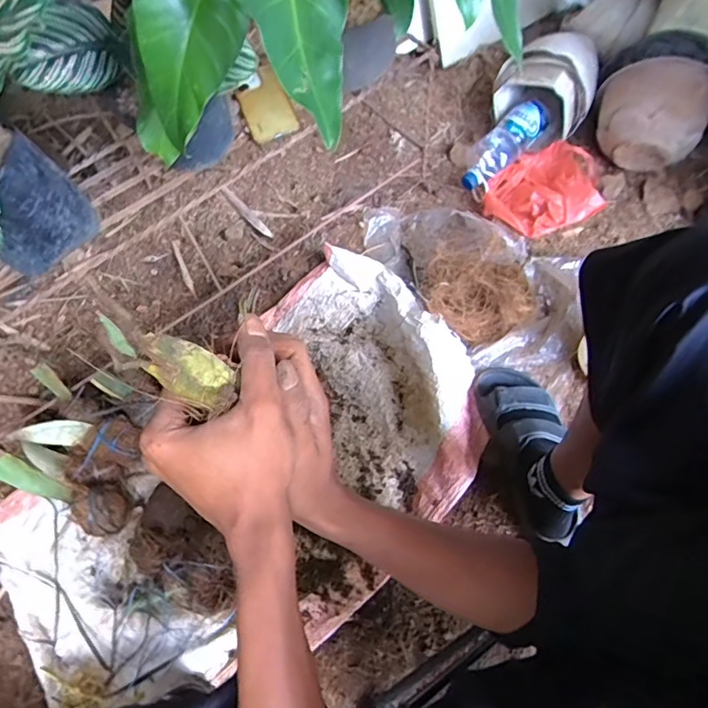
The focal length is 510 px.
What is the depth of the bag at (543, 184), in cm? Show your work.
Edges: (483, 214), (600, 167)
Real size ≈ 24.7 cm
Size in the image = √((600 − 483)² + (214 − 167)²) = 126 px
Distance = focal length × real size ÷ size in the image = 510 × 24.7 ÷ 126 = 100.0 cm
